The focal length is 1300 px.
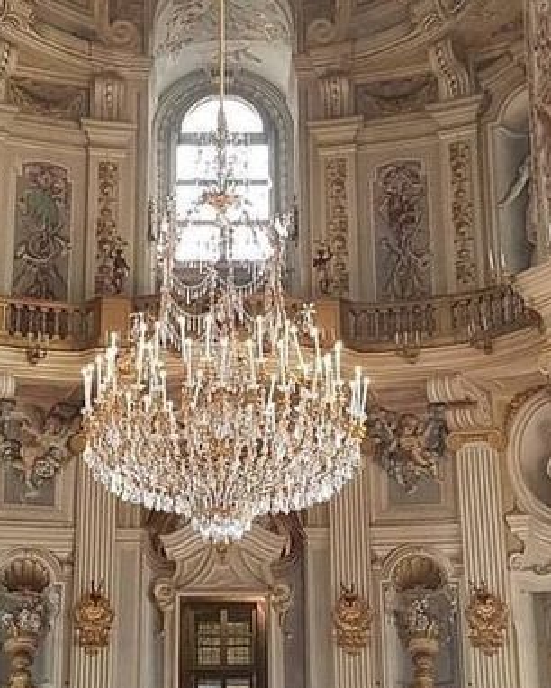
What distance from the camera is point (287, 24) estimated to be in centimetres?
2158

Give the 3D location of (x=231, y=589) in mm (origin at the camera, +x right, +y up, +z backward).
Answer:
(-653, -3547, -19042)

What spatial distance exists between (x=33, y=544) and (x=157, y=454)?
8.03 metres

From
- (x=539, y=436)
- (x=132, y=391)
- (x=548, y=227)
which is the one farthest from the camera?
(x=539, y=436)

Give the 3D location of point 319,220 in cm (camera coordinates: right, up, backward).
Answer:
(67, 190, -1993)

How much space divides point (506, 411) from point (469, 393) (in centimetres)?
65

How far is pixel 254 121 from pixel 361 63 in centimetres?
247

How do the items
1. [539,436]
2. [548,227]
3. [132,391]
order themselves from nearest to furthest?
[132,391], [548,227], [539,436]

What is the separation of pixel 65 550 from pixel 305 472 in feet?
27.2

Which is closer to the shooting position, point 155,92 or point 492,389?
point 492,389

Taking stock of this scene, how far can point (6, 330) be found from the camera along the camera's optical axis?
17.7 m

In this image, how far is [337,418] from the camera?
11230mm

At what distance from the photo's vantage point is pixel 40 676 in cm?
1809

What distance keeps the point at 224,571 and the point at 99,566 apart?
181 centimetres

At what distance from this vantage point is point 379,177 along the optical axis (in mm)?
20139

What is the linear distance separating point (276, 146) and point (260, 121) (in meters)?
0.62

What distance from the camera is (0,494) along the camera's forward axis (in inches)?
726

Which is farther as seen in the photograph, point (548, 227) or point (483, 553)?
point (483, 553)

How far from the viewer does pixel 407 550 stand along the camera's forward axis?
18567mm

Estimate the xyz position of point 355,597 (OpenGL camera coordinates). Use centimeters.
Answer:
(110, -352, -1849)

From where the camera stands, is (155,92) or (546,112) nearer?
(546,112)

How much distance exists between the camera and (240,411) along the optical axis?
10837mm

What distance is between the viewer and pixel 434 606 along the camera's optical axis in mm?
18361
